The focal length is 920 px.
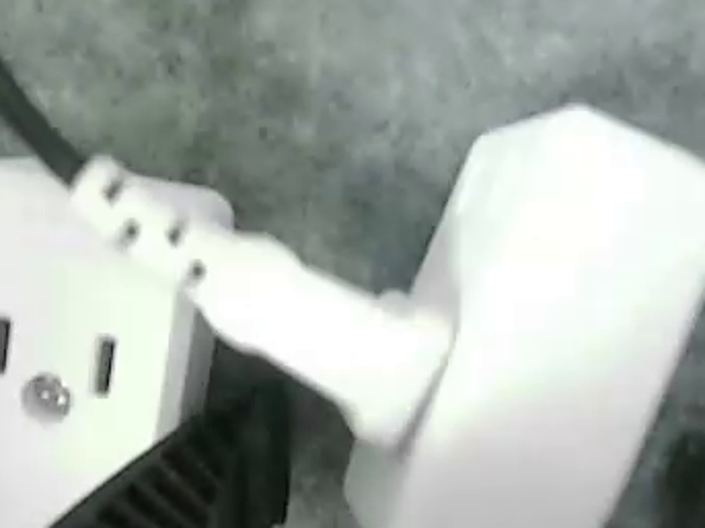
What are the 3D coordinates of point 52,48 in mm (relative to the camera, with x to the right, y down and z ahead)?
(-36, -26, 113)

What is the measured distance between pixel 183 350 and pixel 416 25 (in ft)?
0.156

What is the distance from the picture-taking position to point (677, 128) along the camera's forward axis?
4.19 inches

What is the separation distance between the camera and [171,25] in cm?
11.1

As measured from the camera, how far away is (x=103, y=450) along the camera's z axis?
0.115 m

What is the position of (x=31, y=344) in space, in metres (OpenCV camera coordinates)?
(-0.039, 0.010, 0.114)

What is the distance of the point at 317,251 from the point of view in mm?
113

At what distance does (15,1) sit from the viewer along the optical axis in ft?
0.370

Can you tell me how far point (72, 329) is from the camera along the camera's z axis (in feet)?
0.370

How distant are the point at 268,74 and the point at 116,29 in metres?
0.019

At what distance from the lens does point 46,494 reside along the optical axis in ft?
0.382

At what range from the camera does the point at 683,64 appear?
0.105 meters

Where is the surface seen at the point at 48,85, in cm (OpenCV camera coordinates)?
(-3.7, -2.2, 11.4)

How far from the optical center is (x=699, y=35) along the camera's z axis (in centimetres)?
10.5

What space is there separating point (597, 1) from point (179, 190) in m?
0.053

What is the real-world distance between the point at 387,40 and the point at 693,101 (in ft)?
0.118
